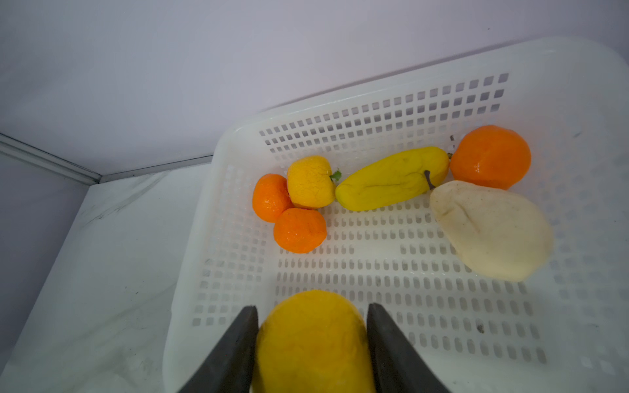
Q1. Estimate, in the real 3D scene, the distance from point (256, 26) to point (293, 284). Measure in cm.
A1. About 28.0 cm

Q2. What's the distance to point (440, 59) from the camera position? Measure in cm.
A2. About 25.0 cm

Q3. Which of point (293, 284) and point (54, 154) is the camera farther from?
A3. Point (54, 154)

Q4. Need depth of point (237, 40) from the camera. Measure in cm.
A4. About 25.4 cm

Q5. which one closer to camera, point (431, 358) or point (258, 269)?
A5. Point (431, 358)

